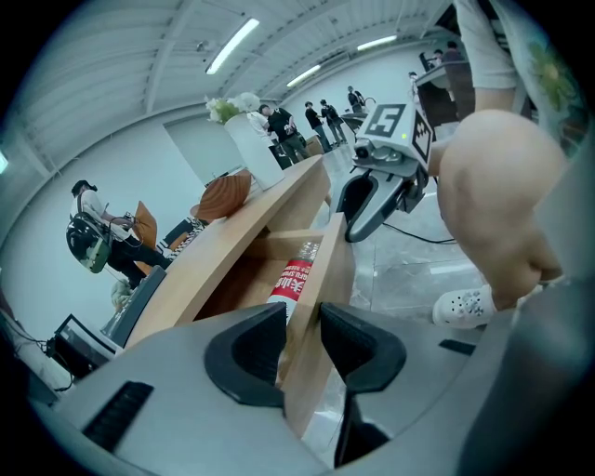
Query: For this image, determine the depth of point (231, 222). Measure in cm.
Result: 30.0 cm from the camera.
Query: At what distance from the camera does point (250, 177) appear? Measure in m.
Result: I'd say 0.394 m.
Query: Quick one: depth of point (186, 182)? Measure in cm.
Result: Roughly 202.2 cm.
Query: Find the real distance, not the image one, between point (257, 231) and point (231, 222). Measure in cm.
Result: Roughly 13.3 cm in a straight line.
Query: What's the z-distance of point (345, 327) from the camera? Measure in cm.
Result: Its depth is about 7.0 cm.
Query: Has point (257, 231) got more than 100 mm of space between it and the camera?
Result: Yes.
